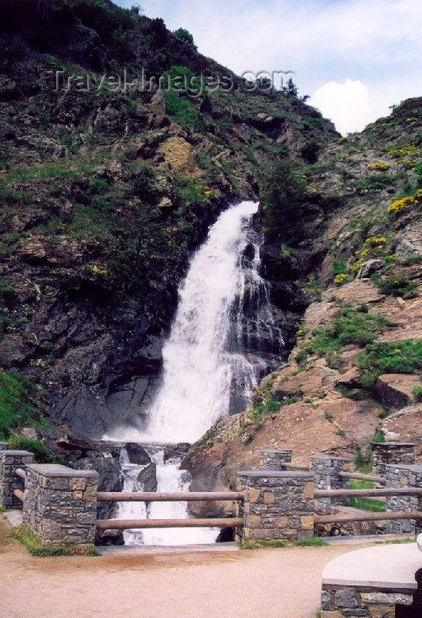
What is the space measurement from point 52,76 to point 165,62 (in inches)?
875

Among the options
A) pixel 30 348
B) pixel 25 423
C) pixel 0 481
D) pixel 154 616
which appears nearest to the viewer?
pixel 154 616

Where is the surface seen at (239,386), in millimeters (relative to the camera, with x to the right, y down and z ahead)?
(1546, 4142, 28234)

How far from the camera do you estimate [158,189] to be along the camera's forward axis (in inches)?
1487

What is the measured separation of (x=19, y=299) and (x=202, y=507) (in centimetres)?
1564

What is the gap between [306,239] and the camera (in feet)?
127

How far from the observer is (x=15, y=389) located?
2292 cm

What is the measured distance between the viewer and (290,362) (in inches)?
981

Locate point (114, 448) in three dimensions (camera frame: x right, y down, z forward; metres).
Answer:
(-3.92, 5.63, 21.38)

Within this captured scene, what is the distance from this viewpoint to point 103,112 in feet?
143

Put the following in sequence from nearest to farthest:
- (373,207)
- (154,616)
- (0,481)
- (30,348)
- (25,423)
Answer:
(154,616) < (0,481) < (25,423) < (30,348) < (373,207)

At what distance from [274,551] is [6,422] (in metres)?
14.0

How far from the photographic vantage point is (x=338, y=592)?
5.48 meters

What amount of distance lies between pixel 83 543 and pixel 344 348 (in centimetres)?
1688

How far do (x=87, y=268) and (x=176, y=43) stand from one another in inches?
1928

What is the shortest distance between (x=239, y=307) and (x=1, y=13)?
31848 millimetres

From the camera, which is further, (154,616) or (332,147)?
(332,147)

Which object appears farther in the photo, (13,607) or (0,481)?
(0,481)

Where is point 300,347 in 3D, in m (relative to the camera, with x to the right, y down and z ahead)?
(4.31, 1.85, 25.58)

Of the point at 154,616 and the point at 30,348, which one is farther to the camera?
the point at 30,348

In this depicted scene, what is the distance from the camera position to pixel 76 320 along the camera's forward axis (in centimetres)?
2897

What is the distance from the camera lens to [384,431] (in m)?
17.3

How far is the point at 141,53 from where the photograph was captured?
2279 inches
